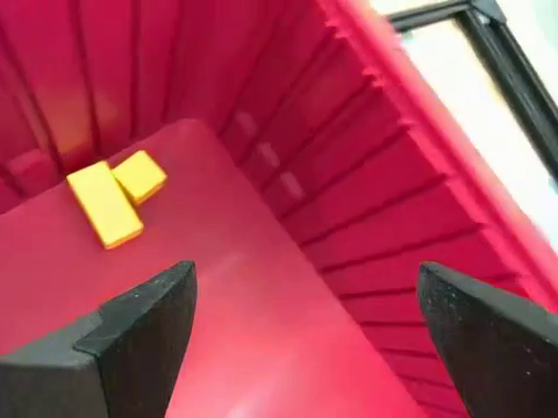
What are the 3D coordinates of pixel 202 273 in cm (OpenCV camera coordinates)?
(-6.5, 5.5, 31.9)

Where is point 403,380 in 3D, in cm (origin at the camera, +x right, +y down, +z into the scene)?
(11.7, 16.1, 35.2)

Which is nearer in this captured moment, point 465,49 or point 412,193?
point 412,193

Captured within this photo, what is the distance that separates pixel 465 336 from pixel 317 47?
183 mm

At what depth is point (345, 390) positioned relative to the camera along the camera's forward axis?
0.339m

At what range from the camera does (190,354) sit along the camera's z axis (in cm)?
29.7

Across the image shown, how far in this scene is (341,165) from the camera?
26.1cm

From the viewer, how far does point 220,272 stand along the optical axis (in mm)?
325

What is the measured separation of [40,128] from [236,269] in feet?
0.598

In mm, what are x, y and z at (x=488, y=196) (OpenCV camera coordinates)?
(112, -7, 202)

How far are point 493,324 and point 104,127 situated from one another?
279 mm

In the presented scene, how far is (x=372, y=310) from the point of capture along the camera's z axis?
32.4 cm

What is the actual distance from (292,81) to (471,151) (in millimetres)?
118

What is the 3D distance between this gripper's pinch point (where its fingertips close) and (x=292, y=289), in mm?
242

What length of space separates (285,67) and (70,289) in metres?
0.224

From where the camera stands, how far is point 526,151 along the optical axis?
54.0 centimetres

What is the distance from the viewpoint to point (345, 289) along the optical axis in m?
0.337

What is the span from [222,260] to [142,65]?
16.7 centimetres

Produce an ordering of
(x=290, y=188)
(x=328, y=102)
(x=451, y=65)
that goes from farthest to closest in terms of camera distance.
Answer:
(x=451, y=65), (x=290, y=188), (x=328, y=102)

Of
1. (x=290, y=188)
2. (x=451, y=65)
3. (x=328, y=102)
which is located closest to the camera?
(x=328, y=102)

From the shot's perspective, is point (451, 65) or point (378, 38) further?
point (451, 65)

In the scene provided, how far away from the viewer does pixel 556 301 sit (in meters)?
0.200

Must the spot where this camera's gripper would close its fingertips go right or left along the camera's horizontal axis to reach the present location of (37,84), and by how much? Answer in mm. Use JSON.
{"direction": "left", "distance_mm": 139}

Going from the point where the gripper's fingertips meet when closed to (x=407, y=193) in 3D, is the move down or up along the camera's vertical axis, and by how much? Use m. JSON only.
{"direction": "up", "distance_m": 0.030}

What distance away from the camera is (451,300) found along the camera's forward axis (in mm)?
89

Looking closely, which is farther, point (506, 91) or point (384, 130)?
point (506, 91)

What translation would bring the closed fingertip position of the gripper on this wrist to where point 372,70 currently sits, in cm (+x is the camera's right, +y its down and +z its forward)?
(4.2, -9.6, 9.7)
